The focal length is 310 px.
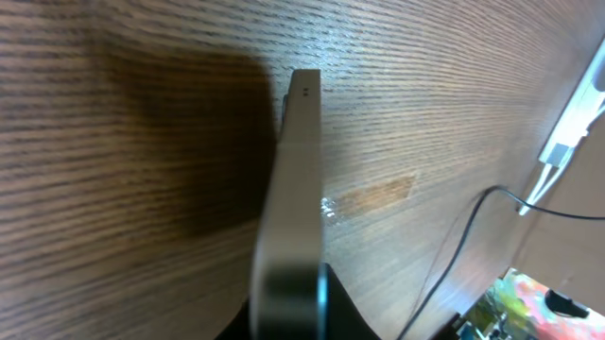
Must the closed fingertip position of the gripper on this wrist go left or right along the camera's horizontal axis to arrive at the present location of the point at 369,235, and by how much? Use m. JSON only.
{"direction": "right", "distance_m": 0.038}

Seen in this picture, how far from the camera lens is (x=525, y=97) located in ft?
0.837

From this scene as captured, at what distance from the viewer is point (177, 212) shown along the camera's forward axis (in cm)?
8.7

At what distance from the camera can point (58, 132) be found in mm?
62

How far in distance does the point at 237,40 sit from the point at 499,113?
0.225 metres

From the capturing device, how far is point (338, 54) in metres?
0.101

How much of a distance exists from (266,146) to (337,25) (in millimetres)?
44

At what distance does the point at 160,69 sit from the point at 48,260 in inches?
2.04

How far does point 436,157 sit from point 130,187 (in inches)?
6.59

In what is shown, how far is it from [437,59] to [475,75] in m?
0.050

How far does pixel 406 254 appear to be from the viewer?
0.749 ft

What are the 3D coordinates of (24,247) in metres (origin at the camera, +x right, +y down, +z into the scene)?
(-0.061, 0.017, 0.067)

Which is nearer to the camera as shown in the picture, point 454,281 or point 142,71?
point 142,71

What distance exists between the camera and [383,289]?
0.751 feet

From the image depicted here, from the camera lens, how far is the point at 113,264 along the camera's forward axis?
3.22 inches

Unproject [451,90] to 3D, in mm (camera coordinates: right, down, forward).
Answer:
(79, -43, 163)

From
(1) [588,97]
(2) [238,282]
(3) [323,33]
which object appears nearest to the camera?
(3) [323,33]

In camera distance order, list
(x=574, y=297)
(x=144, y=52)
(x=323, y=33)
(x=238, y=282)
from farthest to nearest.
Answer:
1. (x=574, y=297)
2. (x=238, y=282)
3. (x=323, y=33)
4. (x=144, y=52)

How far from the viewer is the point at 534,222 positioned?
73.1 centimetres

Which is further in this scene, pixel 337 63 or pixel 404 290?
pixel 404 290

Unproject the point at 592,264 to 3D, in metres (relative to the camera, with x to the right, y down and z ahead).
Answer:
(0.678, 0.221, 0.712)

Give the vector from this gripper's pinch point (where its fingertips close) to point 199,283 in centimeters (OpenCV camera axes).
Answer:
(-3.5, 0.5, 1.0)

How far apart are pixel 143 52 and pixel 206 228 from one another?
54 mm

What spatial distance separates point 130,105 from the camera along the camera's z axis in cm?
6.8

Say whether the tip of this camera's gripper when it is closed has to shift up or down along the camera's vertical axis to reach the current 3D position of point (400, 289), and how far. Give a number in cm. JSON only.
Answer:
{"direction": "down", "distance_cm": 6.7}

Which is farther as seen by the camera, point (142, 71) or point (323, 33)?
point (323, 33)

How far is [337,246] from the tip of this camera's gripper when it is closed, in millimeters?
63
